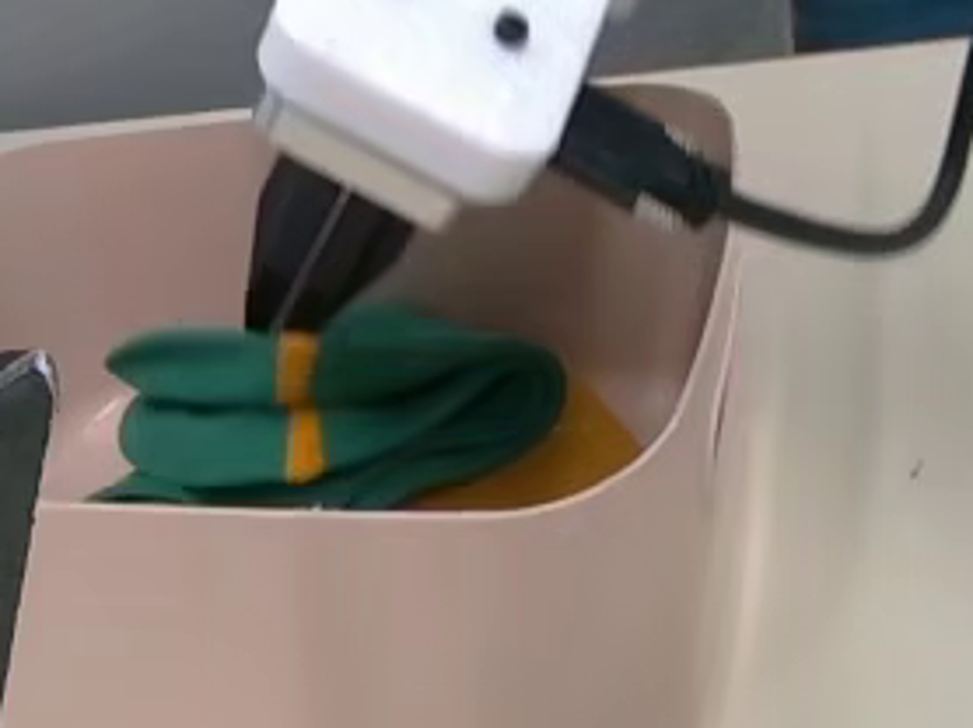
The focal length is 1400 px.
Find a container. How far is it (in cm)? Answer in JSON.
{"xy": [372, 663], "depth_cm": 26.7}
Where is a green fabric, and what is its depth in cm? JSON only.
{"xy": [425, 404], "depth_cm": 33.4}
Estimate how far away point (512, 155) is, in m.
0.207
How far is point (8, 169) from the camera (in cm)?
41.8
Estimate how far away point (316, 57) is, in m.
0.206
